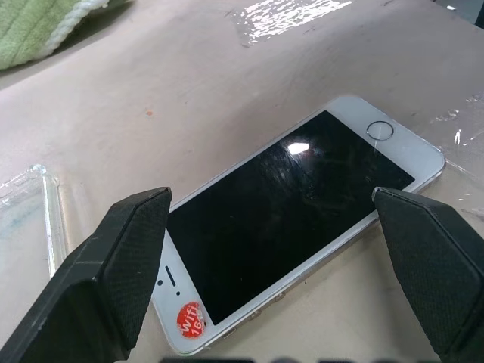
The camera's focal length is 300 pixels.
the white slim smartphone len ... 11.9 cm
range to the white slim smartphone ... 12.8 cm
